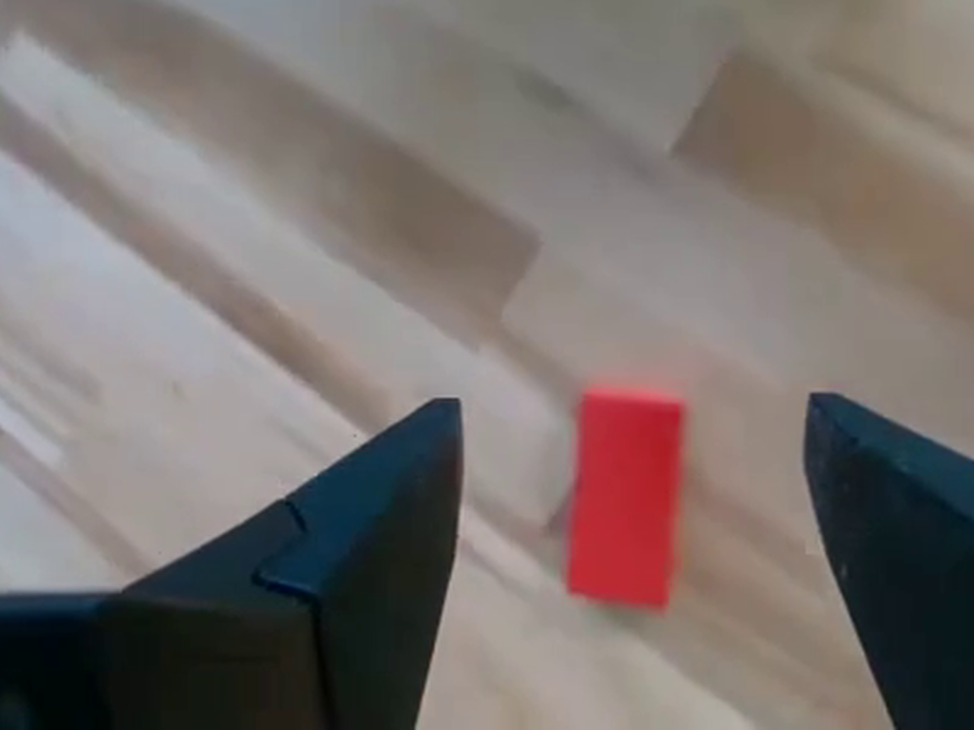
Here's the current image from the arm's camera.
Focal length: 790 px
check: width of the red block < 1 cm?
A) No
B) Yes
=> A
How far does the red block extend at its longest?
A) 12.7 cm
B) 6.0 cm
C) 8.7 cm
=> B
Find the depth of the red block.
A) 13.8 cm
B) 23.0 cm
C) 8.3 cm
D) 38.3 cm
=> B
